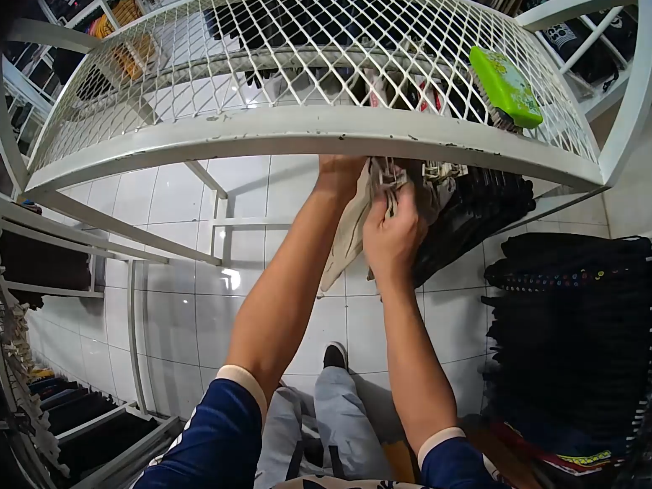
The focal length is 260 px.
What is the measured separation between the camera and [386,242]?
30.3 centimetres

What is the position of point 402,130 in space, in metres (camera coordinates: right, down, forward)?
(0.062, -0.094, 0.191)

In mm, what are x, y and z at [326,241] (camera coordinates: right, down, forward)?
(1, -4, 310)

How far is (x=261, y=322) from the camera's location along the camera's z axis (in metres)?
0.28

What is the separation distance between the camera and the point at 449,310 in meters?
1.21

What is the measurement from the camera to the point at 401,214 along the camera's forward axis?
300 millimetres

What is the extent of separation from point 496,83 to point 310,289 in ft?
1.00

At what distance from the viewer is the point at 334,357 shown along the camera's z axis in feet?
3.83

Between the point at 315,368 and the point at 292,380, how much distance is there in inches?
8.76

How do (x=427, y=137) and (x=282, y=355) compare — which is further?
(x=282, y=355)

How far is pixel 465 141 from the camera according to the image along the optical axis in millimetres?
191

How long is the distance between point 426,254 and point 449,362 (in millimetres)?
1085

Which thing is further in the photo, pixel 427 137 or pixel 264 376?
pixel 264 376

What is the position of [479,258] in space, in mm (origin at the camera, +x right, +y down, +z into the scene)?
(853, 79, 1256)

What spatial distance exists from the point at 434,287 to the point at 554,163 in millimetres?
1123

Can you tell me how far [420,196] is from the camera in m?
0.41

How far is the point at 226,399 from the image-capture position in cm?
21.3

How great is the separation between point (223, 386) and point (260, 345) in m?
0.07

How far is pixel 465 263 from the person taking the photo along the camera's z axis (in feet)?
4.10

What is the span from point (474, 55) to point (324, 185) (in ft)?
0.78
